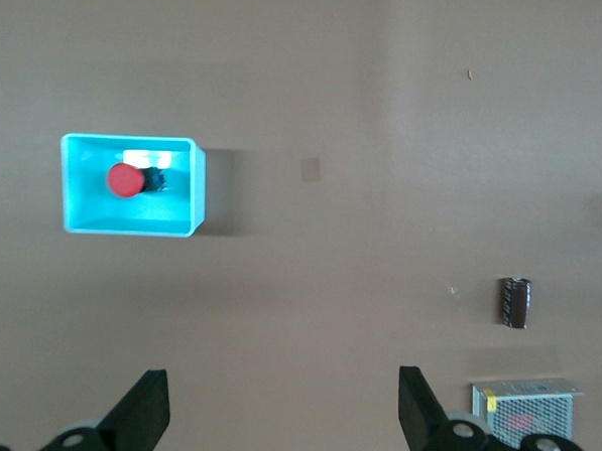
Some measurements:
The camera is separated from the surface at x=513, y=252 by 50.6 centimeters.
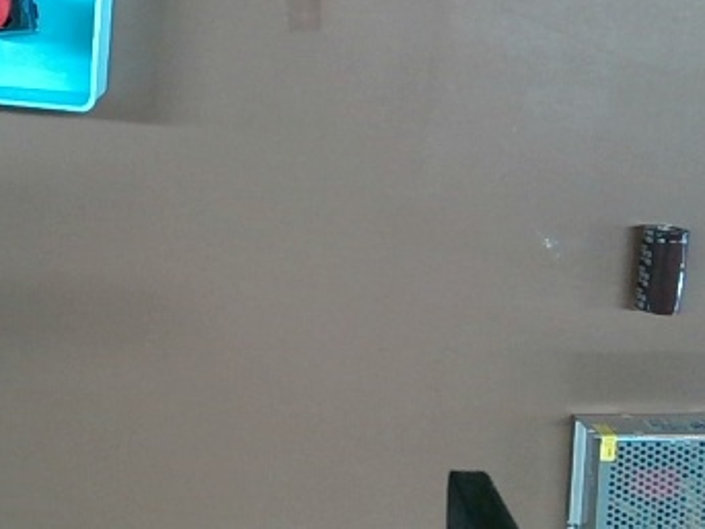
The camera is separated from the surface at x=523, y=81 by 57.6 centimeters.
